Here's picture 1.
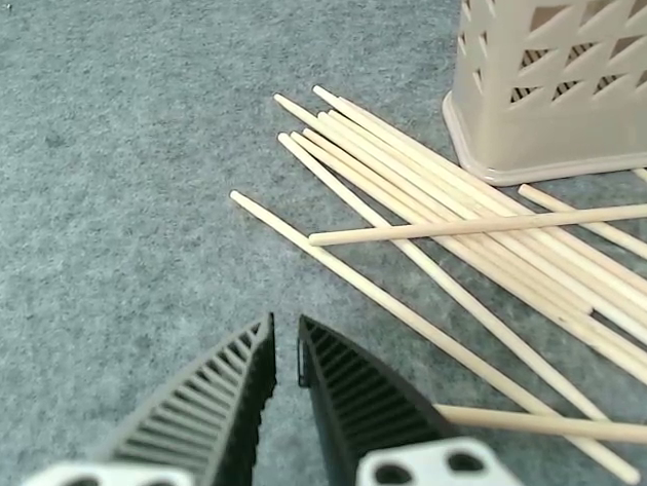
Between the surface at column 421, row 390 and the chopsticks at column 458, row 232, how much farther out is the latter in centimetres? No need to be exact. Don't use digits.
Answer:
Three centimetres.
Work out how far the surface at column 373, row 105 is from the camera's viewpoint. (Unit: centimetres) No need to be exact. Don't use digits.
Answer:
Twenty-five centimetres.
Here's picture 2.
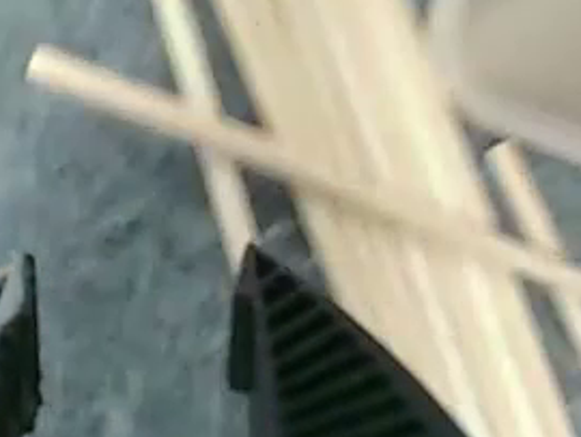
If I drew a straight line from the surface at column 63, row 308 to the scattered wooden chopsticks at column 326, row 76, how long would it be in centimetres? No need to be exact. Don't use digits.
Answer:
Seven centimetres.
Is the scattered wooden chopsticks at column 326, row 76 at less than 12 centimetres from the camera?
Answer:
Nope.
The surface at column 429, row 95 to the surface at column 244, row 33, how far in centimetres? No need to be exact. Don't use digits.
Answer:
Four centimetres.
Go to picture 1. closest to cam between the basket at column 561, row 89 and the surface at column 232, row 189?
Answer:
The basket at column 561, row 89.
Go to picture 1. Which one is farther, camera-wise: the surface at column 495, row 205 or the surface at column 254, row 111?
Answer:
The surface at column 254, row 111.
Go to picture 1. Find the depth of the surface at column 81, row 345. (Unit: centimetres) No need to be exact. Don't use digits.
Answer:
Nineteen centimetres.
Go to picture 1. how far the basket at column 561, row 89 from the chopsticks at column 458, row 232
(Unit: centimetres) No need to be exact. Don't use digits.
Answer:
Seven centimetres.
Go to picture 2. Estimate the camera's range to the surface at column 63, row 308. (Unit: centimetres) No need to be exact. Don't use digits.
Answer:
Seventeen centimetres.
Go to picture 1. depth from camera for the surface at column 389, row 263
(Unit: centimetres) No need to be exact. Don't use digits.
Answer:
Nineteen centimetres.
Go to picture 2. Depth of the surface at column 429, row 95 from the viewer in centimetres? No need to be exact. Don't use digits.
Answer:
Twenty-one centimetres.
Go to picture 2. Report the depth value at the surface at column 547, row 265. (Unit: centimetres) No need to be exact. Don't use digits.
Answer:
Twenty-one centimetres.
